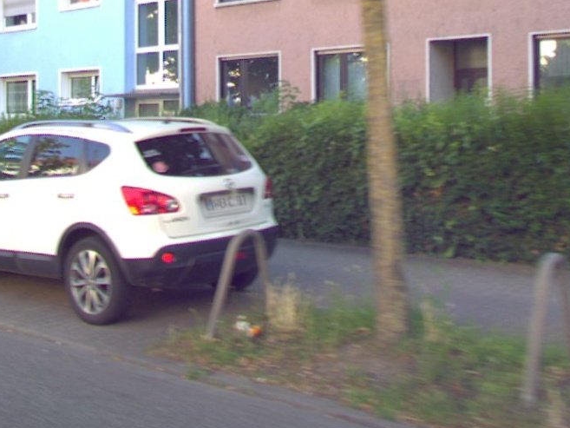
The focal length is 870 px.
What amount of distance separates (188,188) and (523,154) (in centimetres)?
386

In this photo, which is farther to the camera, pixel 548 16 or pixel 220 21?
pixel 220 21

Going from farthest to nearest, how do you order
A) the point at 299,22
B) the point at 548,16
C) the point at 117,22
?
the point at 117,22 > the point at 299,22 > the point at 548,16

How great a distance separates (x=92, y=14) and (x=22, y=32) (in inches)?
155

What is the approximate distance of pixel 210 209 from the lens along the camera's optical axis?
6.76m

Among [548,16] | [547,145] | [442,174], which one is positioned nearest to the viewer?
[547,145]

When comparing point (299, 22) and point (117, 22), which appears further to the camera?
point (117, 22)

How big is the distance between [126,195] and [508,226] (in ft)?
14.2

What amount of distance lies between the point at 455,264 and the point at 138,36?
16289mm

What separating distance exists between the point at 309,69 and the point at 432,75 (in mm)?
3092

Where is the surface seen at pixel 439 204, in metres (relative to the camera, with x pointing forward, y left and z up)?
(9.58, -1.66, 0.11)

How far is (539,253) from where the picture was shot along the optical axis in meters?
9.17

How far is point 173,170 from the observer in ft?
22.3

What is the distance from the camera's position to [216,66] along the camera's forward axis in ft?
70.6

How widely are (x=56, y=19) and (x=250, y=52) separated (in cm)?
762

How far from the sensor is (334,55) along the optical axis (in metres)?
19.4

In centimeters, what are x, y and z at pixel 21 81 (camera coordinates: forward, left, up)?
(2642, 829, 401)

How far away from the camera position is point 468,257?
965 centimetres

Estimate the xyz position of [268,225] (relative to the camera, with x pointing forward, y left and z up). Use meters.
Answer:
(7.39, 0.14, -0.08)

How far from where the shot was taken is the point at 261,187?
23.9ft

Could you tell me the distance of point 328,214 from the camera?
35.3ft

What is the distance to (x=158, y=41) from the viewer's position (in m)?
23.6

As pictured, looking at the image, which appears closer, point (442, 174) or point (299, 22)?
point (442, 174)
